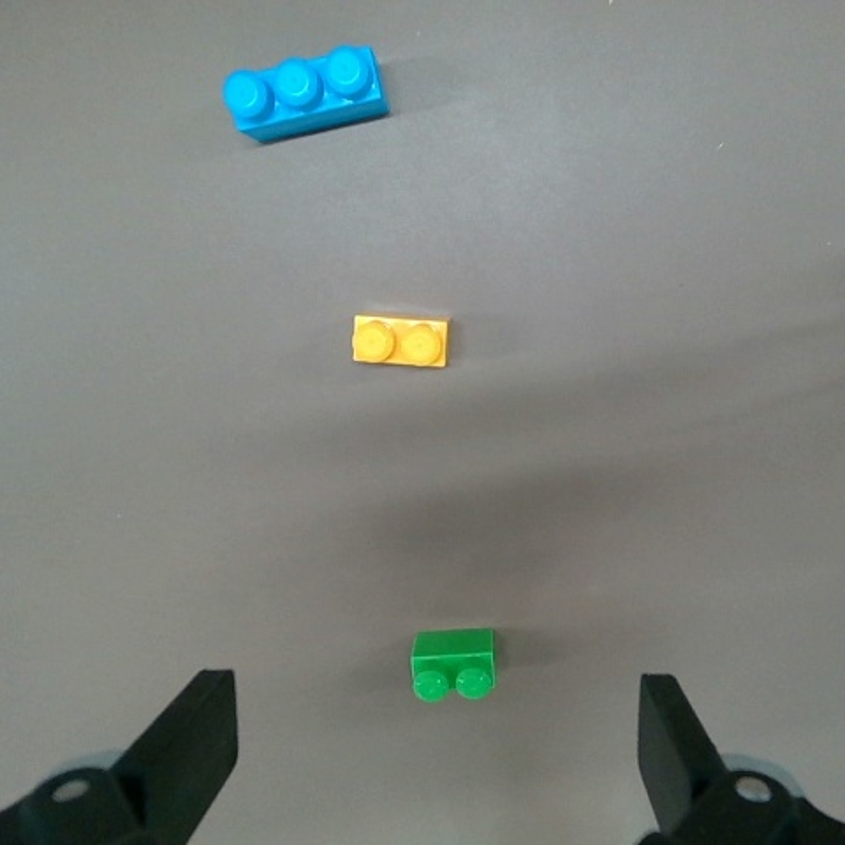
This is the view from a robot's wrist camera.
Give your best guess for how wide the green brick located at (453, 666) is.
Best guess: 6.4 cm.
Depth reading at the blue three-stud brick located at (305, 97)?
It's about 41.1 cm away.
